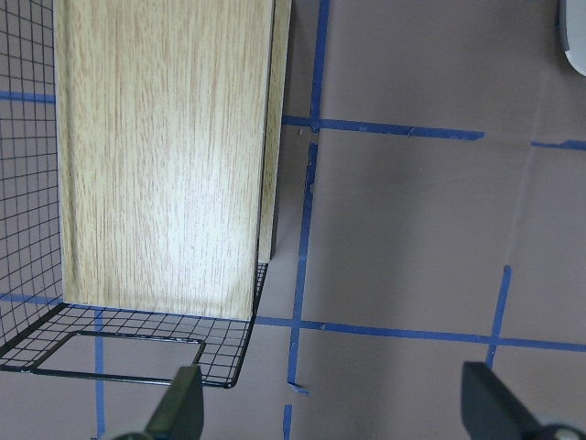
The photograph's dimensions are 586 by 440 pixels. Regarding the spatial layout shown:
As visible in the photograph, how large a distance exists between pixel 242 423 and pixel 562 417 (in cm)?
40.8

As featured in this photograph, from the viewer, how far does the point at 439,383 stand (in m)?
0.528

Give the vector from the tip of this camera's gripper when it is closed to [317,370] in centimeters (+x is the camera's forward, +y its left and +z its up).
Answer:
(36.7, -1.3, -13.0)

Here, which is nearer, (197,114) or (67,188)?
(197,114)

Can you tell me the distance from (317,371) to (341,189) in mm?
231

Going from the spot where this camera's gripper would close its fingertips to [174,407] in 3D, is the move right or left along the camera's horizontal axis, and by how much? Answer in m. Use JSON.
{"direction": "left", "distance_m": 0.046}

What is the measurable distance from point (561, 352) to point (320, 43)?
46.4 cm

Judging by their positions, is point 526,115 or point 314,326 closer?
point 526,115

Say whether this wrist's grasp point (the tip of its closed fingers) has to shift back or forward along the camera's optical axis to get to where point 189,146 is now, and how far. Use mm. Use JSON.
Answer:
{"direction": "forward", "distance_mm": 157}

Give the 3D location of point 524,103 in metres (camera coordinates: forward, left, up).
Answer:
(0.452, -0.243, 0.124)

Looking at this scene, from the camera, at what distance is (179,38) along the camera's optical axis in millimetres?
293

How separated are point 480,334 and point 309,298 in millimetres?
211

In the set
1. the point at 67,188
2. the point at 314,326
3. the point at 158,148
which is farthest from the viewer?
the point at 314,326

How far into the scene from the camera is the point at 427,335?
514mm

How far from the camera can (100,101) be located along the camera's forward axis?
31.1cm

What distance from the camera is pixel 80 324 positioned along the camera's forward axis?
0.499m

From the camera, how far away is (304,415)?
0.542 m

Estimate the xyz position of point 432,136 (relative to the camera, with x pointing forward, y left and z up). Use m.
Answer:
(0.462, -0.148, 0.091)

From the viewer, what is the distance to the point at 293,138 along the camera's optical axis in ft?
1.525

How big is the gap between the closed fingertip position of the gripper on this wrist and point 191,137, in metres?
0.216

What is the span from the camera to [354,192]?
0.477 m

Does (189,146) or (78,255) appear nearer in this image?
(189,146)

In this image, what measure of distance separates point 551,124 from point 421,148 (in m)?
0.141

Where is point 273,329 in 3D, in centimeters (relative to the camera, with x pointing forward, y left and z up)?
(51.6, 2.9, -13.4)

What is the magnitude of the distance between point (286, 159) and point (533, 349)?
37.9 centimetres

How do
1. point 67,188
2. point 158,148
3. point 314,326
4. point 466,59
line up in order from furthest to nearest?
point 314,326, point 466,59, point 67,188, point 158,148

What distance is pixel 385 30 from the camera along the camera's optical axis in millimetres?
439
